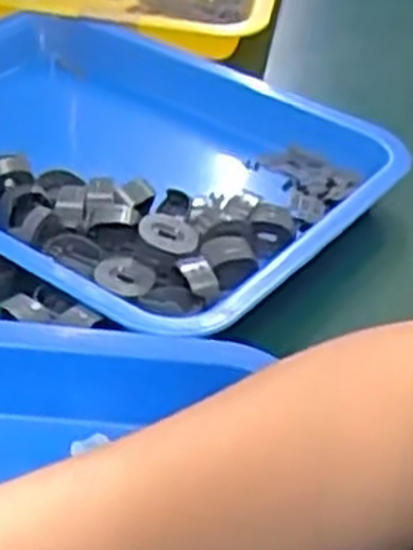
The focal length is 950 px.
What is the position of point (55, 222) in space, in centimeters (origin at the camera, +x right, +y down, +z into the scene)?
(-7.2, -2.5, 44.8)

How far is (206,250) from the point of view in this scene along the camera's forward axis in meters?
0.438

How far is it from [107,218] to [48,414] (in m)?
0.121

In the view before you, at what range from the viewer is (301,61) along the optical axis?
672mm

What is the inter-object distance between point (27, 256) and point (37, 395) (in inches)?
3.28

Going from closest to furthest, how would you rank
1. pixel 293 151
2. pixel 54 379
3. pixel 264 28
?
pixel 54 379
pixel 293 151
pixel 264 28

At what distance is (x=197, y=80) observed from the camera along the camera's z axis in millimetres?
585

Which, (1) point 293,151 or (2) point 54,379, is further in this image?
(1) point 293,151

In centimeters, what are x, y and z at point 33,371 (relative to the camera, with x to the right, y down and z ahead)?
(-6.5, 3.7, 35.5)

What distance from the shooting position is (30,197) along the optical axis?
45.2cm

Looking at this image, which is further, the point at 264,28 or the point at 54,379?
the point at 264,28

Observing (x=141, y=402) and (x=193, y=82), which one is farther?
(x=193, y=82)

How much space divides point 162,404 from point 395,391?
112 millimetres

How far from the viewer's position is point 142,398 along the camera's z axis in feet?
1.201

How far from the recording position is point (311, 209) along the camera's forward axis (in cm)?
51.2

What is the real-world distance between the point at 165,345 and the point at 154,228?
0.278 ft

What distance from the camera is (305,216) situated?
0.505 m

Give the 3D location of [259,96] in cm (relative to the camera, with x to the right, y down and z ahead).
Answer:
(3.1, -10.6, 56.8)

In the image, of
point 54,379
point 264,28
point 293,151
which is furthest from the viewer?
point 264,28

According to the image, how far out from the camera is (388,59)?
71.8 centimetres

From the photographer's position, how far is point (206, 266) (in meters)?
0.423

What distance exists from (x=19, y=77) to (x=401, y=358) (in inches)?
15.93

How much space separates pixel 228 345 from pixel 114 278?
0.079 meters
